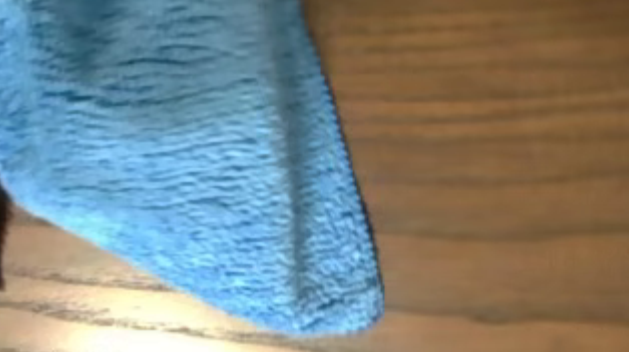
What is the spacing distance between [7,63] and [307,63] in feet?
0.28

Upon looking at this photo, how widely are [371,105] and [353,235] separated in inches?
1.50

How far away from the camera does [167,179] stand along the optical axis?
188mm

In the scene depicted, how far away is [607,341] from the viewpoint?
0.20 metres

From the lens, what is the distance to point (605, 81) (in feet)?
0.61

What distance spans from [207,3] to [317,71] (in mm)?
37

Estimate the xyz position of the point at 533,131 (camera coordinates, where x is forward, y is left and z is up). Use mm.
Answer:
(190, -61, 13)

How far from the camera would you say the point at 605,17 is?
7.22 inches

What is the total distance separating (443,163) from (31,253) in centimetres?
13.2

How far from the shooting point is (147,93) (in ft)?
0.61

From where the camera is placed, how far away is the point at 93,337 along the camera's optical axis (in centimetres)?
20.6

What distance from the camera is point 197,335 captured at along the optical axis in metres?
0.20

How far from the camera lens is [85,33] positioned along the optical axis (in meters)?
0.18

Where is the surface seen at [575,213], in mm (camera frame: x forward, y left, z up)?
(194, -74, -11)

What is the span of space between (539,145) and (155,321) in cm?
12.8

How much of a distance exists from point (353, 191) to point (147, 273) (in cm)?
7.0

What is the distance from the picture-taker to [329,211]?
0.626 feet

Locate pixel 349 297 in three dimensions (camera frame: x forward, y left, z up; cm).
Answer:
(19.4, -1.0, -3.6)
